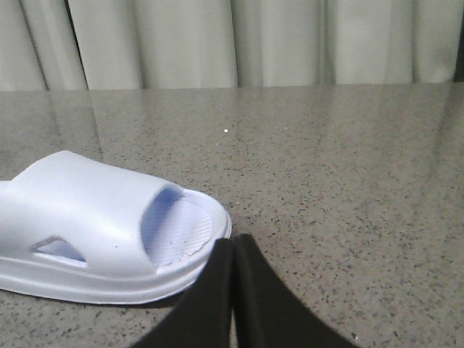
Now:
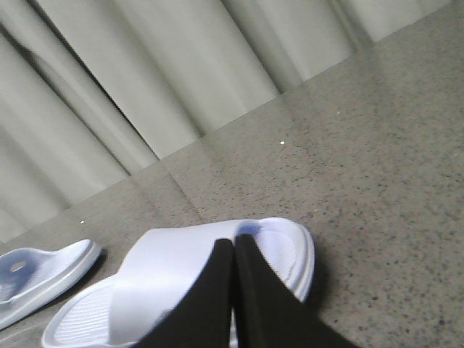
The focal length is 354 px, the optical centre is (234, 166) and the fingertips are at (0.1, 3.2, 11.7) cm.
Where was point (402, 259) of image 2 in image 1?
[300, 272]
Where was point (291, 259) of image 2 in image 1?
[204, 236]
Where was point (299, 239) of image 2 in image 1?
[220, 221]
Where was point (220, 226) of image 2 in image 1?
[145, 178]
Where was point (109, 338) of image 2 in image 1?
out of view
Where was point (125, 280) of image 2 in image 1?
[20, 190]
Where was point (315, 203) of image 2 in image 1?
[239, 196]
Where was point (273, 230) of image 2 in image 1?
[195, 204]
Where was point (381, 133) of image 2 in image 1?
[318, 161]
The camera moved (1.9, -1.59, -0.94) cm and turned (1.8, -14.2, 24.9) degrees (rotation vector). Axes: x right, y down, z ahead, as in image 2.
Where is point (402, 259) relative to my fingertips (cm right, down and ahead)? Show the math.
In image 1: (300, 272)
Lens distortion: small
Corrected for the turn = (300, 272) rotated by (-1.8, 14.2, -24.9) degrees = (443, 233)
Parallax in x = 443 - 402 = 41 px
Pixels from centre = 443 - 234 = 209 px
Depth = (focal length * move right - pixels from centre * move ahead) / parallax = (354 * 1.9 - 209 * (-0.94)) / 41 = (672.6 - (-196.46)) / 41 = 869.06 / 41 = 21.2 cm
Right of the camera ≈ 9.9 cm
Down from the camera ≈ 5.5 cm
Offset = (right, down, depth) - fingertips = (9.9, 5.5, 21.2) - (0.1, 3.2, 11.7) = (9.8, 2.3, 9.5) cm
If I closed now, would that point be between the fingertips? no
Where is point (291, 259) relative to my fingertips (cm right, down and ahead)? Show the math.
In image 1: (204, 236)
Lens distortion: small
Corrected for the turn = (204, 236) rotated by (-1.8, 14.2, -24.9) degrees = (326, 236)
Parallax in x = 326 - 291 = 35 px
Pixels from centre = 326 - 234 = 92 px
Depth = (focal length * move right - pixels from centre * move ahead) / parallax = (354 * 1.9 - 92 * (-0.94)) / 35 = (672.6 - (-86.48)) / 35 = 759.08 / 35 = 21.7 cm
Right of the camera = (x - centre x) * depth / focal length = (291 - 234) * 21.7 / 354 = 3.5 cm
Down from the camera = (y - centre y) * depth / focal length = (259 - 166) * 21.7 / 354 = 5.7 cm
Offset = (right, down, depth) - fingertips = (3.5, 5.7, 21.7) - (0.1, 3.2, 11.7) = (3.4, 2.5, 10.0) cm
If I closed now, would that point be between the fingertips? no
